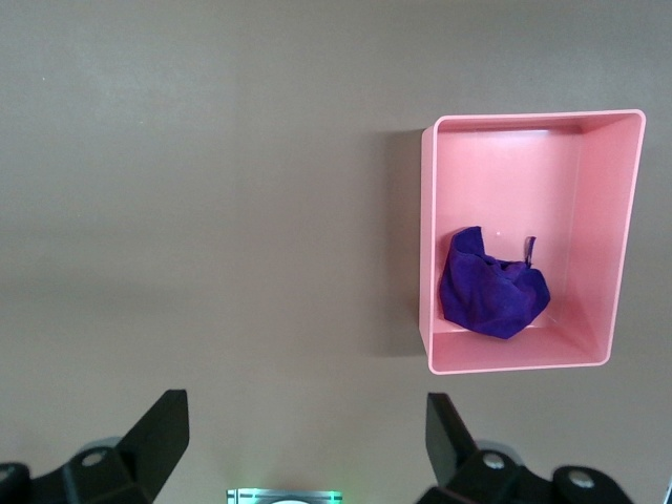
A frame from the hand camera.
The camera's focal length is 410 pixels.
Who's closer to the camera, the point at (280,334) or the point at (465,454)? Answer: Looks like the point at (465,454).
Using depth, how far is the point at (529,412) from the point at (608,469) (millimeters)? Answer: They're about 193mm apart.
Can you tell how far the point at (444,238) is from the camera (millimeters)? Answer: It's about 584mm away.
